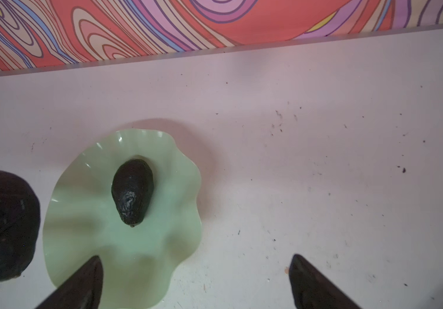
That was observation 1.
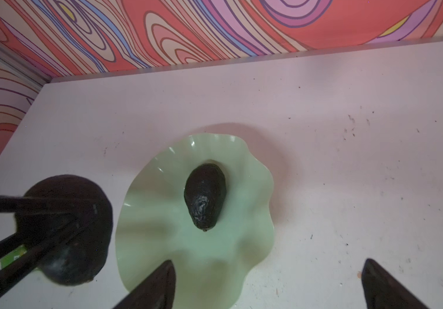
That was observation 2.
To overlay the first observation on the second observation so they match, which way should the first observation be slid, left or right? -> right
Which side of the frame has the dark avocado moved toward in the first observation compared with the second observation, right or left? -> left
